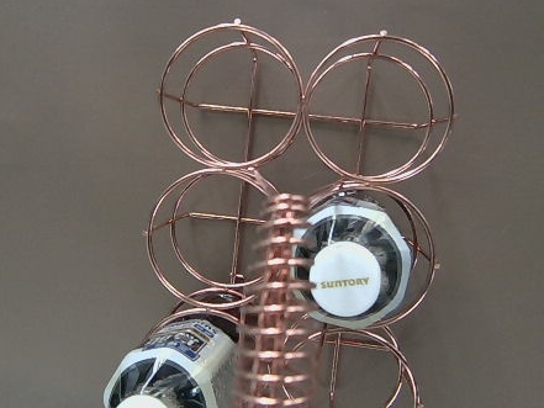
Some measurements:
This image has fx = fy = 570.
Q: Guess how far the spot at (x=428, y=327) is from the lens. (Unit: m) Digits only.
A: 0.456
Q: Given 0.23 m, is the spot at (x=532, y=243) nearer the camera than that? Write 1 for yes and 0 for no.
A: 0
Q: Please tell me whether the spot at (x=420, y=344) or the spot at (x=183, y=391) is farther from the camera.
A: spot at (x=420, y=344)
Q: Give me the range from the camera to the spot at (x=77, y=305). (Unit: m) Digits only.
A: 0.475
Q: Tell me how far into the scene the spot at (x=153, y=133) sits, measured from the camera. (Unit: m) Digits only.
A: 0.460
Q: what depth is the spot at (x=173, y=117) at
(Unit: m) Digits only.
A: 0.458
Q: Based on this photo, what's the distance between the spot at (x=77, y=305) and the spot at (x=420, y=344) in m? Digits only.
A: 0.279
